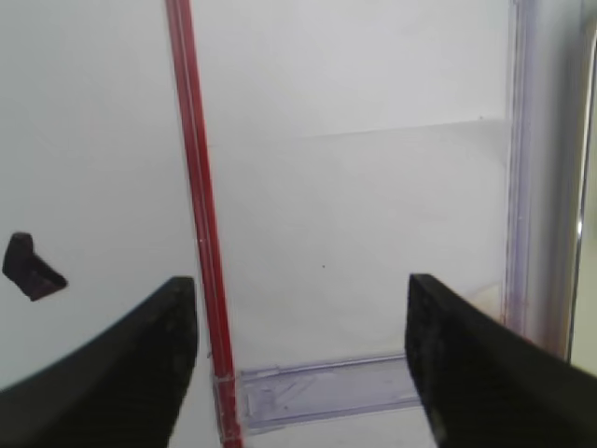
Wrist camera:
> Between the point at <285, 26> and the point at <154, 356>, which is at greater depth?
point at <285, 26>
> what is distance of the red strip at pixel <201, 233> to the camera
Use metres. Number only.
0.235
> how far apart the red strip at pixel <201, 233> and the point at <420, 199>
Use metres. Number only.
0.116
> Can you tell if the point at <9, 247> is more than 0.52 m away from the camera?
No
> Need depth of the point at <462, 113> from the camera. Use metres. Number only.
0.232
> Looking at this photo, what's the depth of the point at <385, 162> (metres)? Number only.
0.235
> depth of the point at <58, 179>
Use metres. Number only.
0.222
